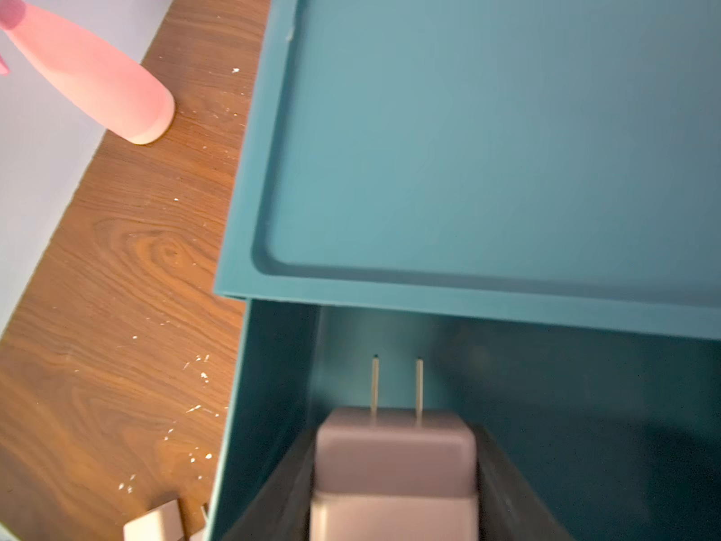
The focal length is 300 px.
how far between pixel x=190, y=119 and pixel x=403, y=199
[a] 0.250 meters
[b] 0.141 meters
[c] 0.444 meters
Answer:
c
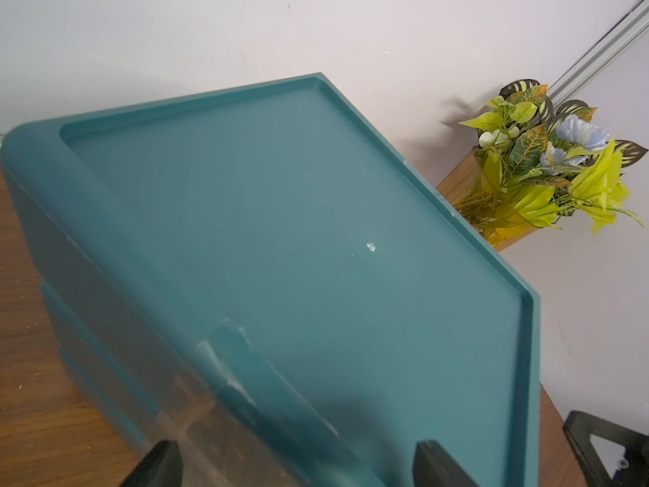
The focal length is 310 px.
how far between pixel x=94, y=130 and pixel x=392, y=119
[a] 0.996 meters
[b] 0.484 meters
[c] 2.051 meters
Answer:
b
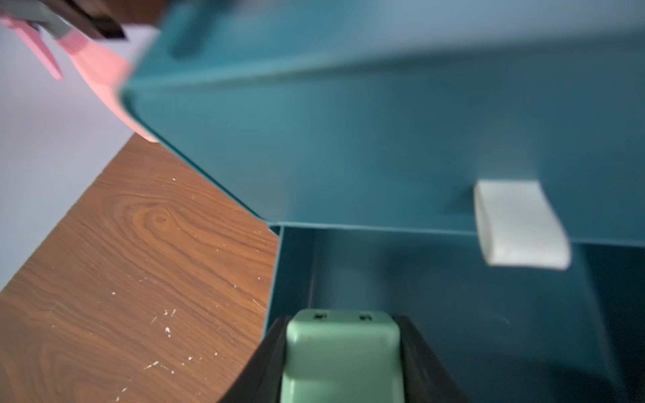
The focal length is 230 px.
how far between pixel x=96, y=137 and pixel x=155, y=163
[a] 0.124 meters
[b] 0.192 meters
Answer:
a
